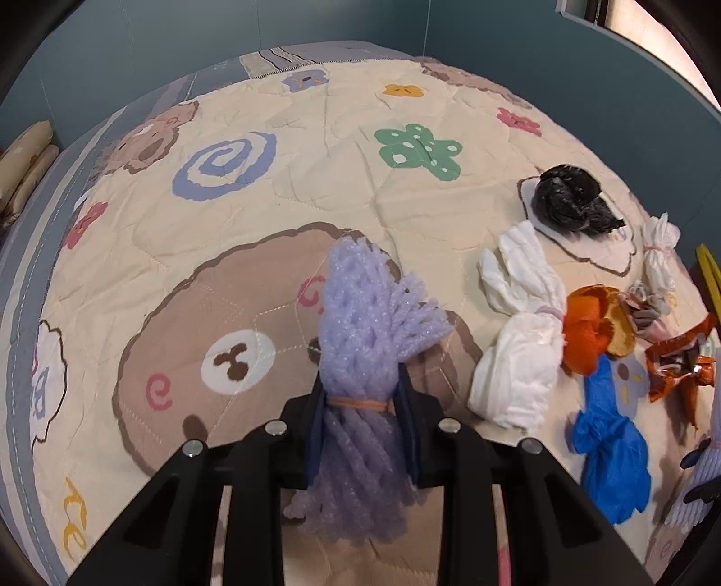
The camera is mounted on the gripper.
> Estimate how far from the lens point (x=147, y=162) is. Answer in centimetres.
23.8 cm
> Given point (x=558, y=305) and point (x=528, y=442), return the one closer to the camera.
point (x=528, y=442)
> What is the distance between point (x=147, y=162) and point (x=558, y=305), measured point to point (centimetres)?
45.0 cm
